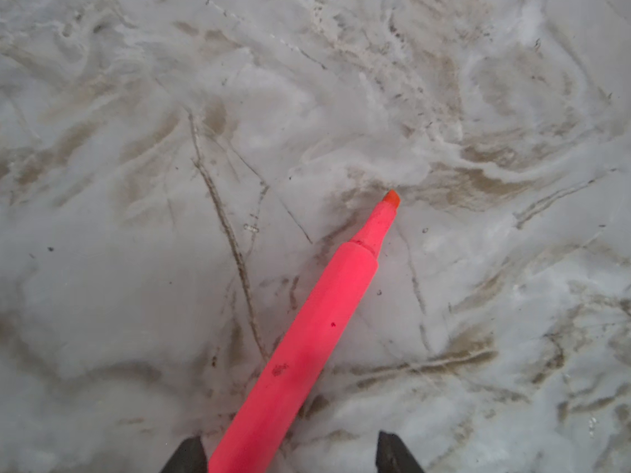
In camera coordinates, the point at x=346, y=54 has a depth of 16.0 centimeters.
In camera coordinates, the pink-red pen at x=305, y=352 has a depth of 11.5 centimeters.
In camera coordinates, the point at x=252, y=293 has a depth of 13.0 centimeters.
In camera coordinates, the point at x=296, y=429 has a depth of 12.1 centimeters.
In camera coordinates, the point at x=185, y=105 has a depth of 14.3 centimeters.
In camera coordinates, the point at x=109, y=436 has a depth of 11.2 centimeters.
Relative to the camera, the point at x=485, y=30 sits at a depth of 17.3 centimeters.
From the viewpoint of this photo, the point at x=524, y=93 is 16.8 centimeters away.
